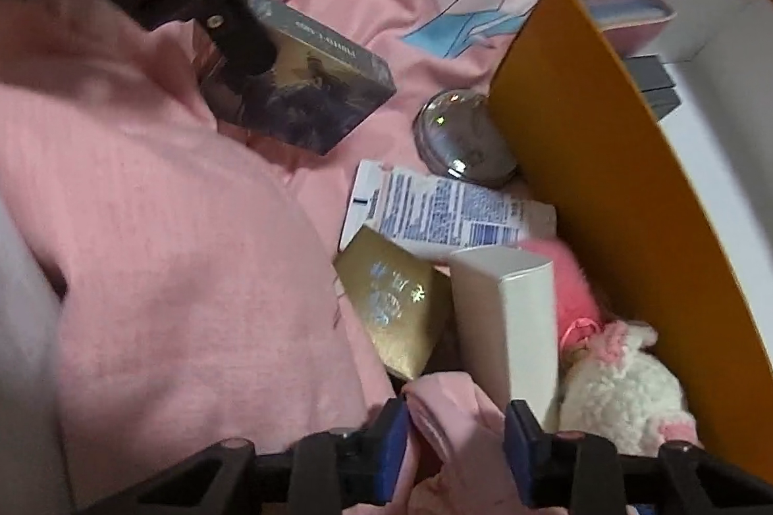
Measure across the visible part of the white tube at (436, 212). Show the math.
Actual span ≈ 11.6 cm
Endpoints: (348, 205), (556, 222)
Apparent span = sqrt((556 - 348)^2 + (222 - 205)^2) = 209 px
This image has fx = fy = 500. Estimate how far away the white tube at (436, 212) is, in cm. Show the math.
Distance from the camera = focal length * actual span / apparent span = 500 * 11.6 / 209 = 27.8 cm
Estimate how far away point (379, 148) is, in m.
0.285
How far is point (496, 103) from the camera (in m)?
0.294
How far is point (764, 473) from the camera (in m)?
0.191
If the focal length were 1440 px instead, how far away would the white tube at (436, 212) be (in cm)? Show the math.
Distance from the camera = focal length * actual span / apparent span = 1440 * 11.6 / 209 = 79.9 cm
